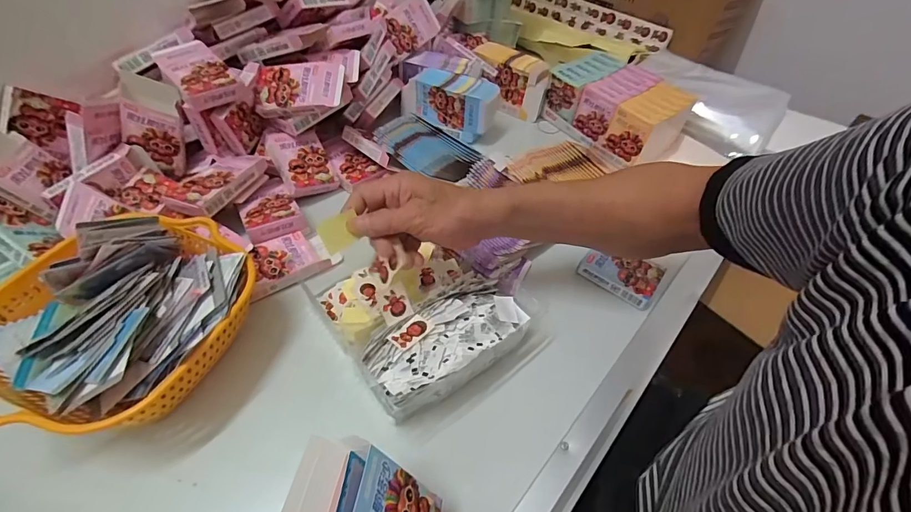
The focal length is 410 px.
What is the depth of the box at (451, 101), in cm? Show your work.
Opposite edges: (408, 80), (493, 119)
Physical size ≈ 15.6 cm
Size in the image = √((493 − 408)² + (119 − 80)²) = 94 px
Depth = focal length × physical size ÷ size in the image = 410 × 15.6 ÷ 94 = 68.0 cm
